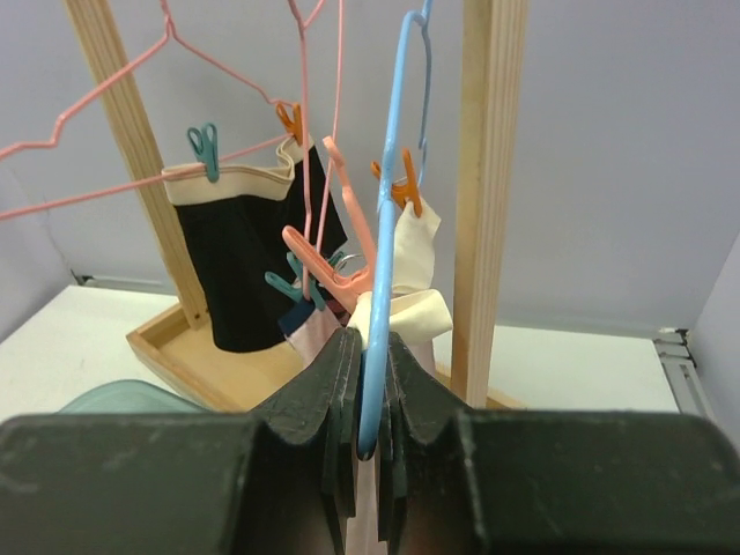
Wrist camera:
Query: the depth at the point at 470,201? A rough figure will do.
Result: ~30cm.
Query: Estimate how far the point at 132,230 lies from the point at 511,330 in the physical scene. A rough figure will do.
Result: ~72cm.
Query: The point at 511,330 vs the point at 680,193: is the first one farther from the camera? Answer yes or no.
Result: Yes.
